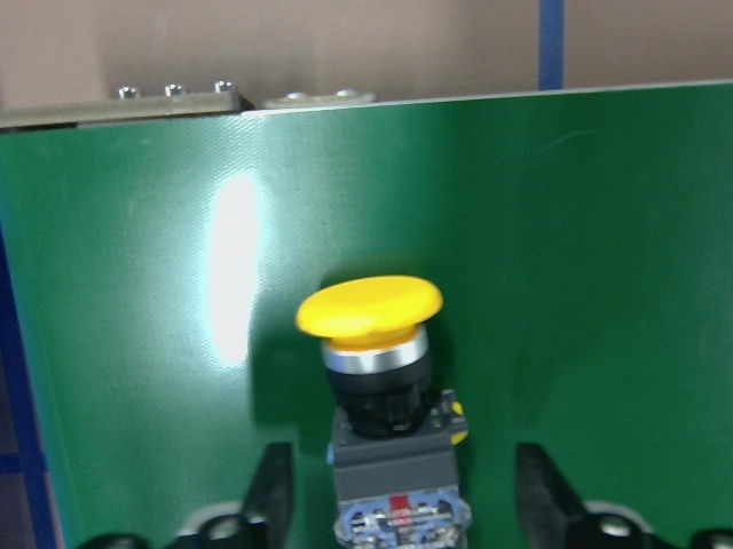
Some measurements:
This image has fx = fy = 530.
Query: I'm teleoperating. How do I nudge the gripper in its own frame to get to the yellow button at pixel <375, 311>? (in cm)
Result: 1.1 cm to the left, 4.9 cm up and 1.1 cm back in the gripper frame.
